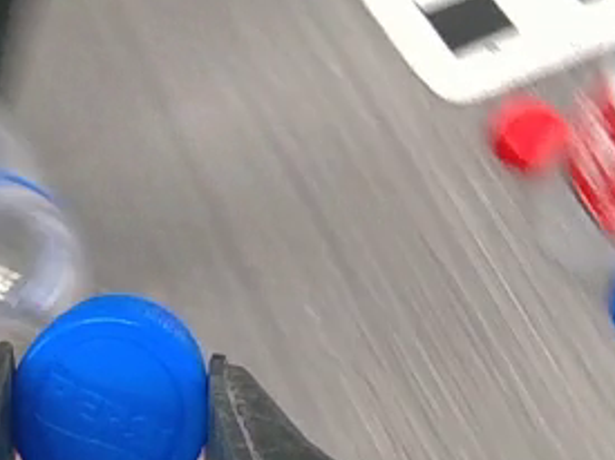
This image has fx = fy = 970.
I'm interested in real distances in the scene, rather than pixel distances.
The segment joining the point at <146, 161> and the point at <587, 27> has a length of 217 millimetres.
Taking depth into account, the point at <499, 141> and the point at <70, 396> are 329 millimetres apart.
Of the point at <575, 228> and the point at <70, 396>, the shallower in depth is the point at <70, 396>.
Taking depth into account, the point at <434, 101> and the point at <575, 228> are 90 millimetres apart.
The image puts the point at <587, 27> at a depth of 479 millimetres.
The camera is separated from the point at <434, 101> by 446 millimetres.
